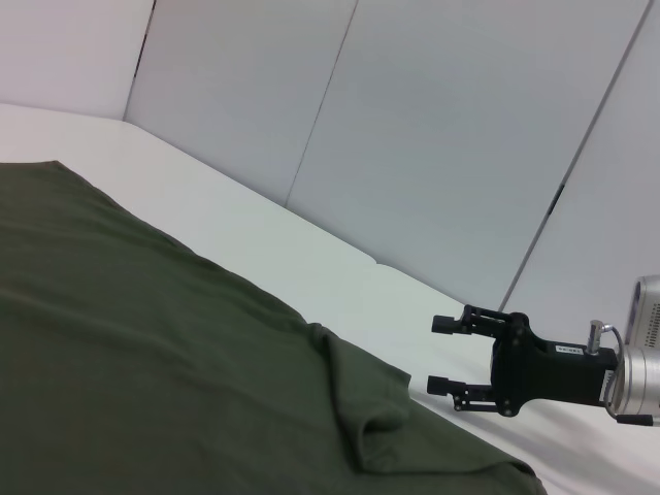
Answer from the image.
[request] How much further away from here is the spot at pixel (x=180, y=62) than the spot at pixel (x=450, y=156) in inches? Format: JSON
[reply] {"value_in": 7.7}
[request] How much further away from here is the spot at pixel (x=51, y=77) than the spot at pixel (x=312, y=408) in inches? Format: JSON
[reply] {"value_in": 20.1}
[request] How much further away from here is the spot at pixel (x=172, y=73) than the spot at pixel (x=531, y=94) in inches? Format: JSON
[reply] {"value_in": 10.4}
